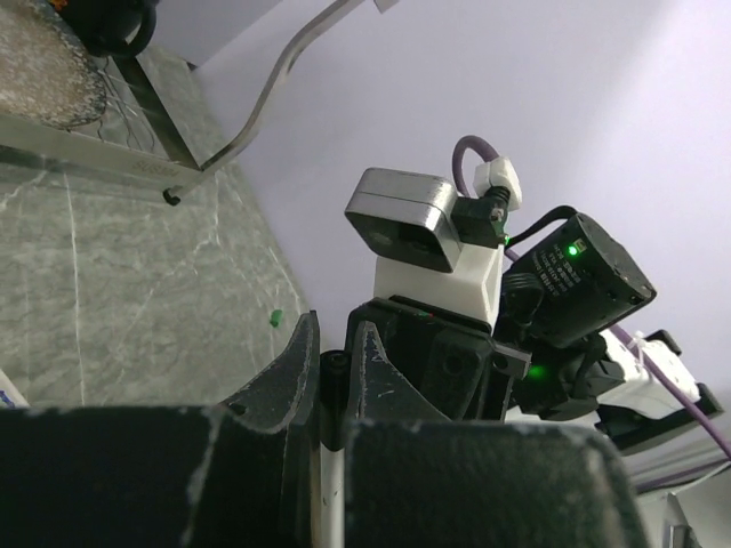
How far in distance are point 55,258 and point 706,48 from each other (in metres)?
0.88

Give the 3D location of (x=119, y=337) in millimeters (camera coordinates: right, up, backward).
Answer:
(-223, -55, -405)

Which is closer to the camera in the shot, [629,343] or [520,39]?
[629,343]

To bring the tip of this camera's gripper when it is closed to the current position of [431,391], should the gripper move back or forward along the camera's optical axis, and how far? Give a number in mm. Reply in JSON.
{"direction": "forward", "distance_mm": 26}

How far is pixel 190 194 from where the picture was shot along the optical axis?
0.62 metres

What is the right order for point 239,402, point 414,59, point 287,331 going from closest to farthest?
point 239,402 → point 287,331 → point 414,59

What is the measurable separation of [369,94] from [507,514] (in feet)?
2.70

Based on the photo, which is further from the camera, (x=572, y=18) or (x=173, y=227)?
(x=572, y=18)

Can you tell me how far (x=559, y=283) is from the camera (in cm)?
22.8

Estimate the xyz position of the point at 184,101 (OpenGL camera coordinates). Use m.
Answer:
(-0.300, 0.295, -0.743)

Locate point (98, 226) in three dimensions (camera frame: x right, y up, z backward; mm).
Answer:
(-267, 51, -446)

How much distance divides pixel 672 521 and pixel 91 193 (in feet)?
2.64

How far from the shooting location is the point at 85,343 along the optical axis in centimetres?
37.1

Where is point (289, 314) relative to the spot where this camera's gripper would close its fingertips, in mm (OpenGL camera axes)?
(-112, -42, -563)

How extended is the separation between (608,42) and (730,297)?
0.43m

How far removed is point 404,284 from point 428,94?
640 millimetres

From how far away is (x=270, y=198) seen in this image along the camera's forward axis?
848 mm

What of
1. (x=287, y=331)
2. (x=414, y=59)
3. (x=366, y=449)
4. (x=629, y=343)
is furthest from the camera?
(x=414, y=59)

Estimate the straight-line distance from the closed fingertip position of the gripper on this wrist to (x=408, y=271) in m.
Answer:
0.06

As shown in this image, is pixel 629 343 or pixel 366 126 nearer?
pixel 629 343

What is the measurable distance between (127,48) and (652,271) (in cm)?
79.6

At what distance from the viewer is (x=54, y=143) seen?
369 mm

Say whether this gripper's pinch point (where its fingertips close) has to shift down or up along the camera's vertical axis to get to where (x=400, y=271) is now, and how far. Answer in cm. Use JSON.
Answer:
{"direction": "up", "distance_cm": 2.0}

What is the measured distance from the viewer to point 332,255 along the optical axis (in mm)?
825

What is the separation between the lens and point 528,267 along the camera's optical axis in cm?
24.4

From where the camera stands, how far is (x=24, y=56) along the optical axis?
404mm

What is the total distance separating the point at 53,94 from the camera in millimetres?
406
